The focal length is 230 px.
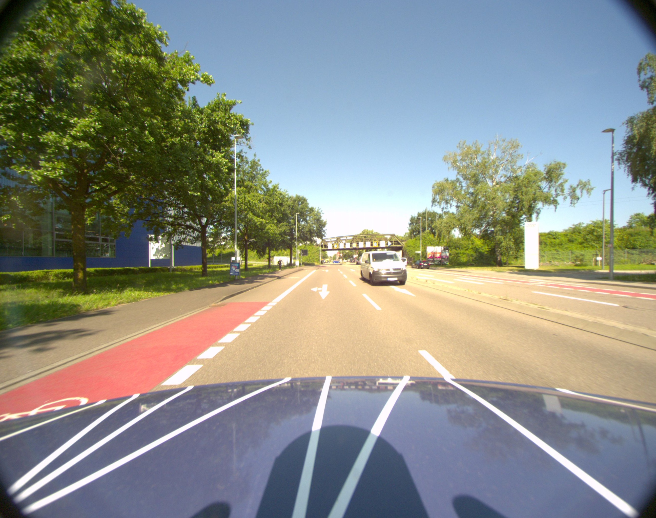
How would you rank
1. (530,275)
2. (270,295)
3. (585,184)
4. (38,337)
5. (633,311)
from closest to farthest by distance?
1. (38,337)
2. (633,311)
3. (270,295)
4. (530,275)
5. (585,184)

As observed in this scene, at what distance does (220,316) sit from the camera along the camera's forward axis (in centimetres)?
709

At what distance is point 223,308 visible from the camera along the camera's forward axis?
8265mm

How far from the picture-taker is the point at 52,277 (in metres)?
14.5

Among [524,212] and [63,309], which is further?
[524,212]

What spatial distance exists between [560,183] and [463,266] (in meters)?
15.6

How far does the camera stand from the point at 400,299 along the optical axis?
892cm

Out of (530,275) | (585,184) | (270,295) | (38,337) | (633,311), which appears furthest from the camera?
(585,184)

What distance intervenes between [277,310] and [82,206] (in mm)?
9678

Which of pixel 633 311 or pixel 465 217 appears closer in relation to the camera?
pixel 633 311

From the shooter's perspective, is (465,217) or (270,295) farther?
(465,217)

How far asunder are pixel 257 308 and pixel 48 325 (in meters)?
4.91

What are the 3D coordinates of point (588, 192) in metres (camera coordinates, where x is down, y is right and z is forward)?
(-7.55, 28.43, 25.26)

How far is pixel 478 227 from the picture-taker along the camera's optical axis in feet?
112

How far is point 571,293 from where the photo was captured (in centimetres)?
1029

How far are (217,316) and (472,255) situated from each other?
5026 cm

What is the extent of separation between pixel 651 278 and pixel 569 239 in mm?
34074

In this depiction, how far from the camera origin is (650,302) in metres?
8.52

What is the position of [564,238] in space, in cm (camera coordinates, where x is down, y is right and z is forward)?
(-407, 4144, 4067)

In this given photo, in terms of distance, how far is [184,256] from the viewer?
1987 inches

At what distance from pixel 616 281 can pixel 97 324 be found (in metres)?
26.7

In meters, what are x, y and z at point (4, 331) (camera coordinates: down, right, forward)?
(1.49, -6.97, 4.94)

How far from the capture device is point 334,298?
955 cm
